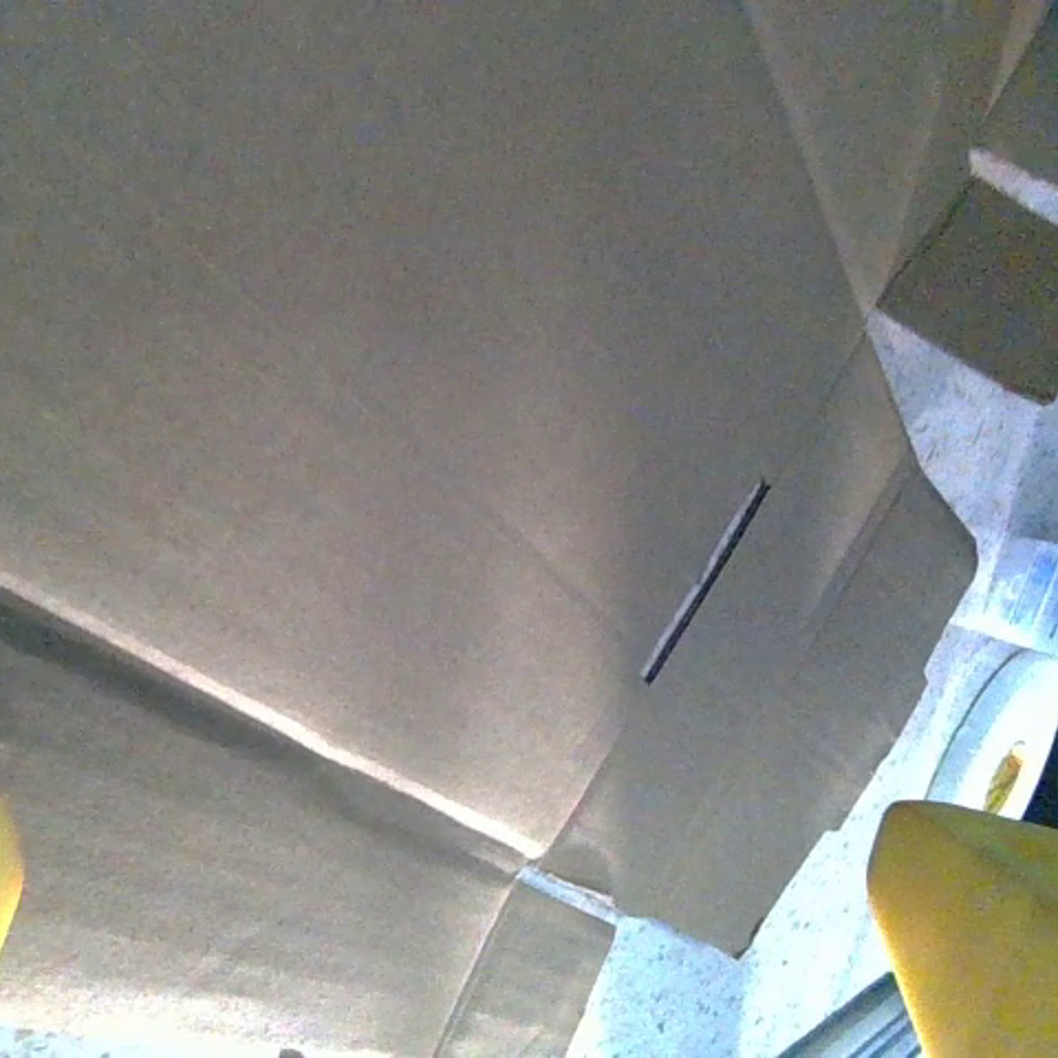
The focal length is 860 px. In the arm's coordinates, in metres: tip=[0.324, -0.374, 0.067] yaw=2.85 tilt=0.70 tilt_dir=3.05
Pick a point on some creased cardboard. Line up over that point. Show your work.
Creased cardboard: at (272, 333)
Spot straight below the gripper: (226, 665)
Gap right in the image ≈ 0.012 m
Gap up in the image ≈ 0.048 m
Image right, in the arm's axes = (cos(yaw), sin(yaw)) = (cos(2.85), sin(2.85)) = (-0.958, 0.287)
Image up, in the arm's axes = (-sin(yaw), cos(yaw)) = (-0.287, -0.958)
Move = gap right · image right + gap up · image up = 0.012 · (-0.958, 0.287) + 0.048 · (-0.287, -0.958) = (-0.025, -0.043) m
Goal = tip + move = (0.324, -0.374) + (-0.025, -0.043) = (0.299, -0.417) m
Length of the move = √((-0.025)² + (-0.043)²) = 0.050 m
Lined up before moving (within 0.02 m)? 0.050 ≥ 0.02, so no
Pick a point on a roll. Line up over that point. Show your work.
Roll: at (999, 737)
Spot straight below the gripper: (226, 665)
Gap right in the image ≈ 0.344 m
Gap up in the image ≈ -0.147 m
Image right, in the arm's axes = (cos(yaw), sin(yaw)) = (cos(2.85), sin(2.85)) = (-0.958, 0.287)
Image up, in the arm's axes = (-sin(yaw), cos(yaw)) = (-0.287, -0.958)
Move = gap right · image right + gap up · image up = 0.344 · (-0.958, 0.287) + (-0.147) · (-0.287, -0.958) = (-0.287, 0.240) m
Goal = tip + move = (0.324, -0.374) + (-0.287, 0.240) = (0.037, -0.134) m
Length of the move = √((-0.287)² + 0.240²) = 0.374 m
Lined up before moving (within 0.02 m)? 0.374 ≥ 0.02, so no
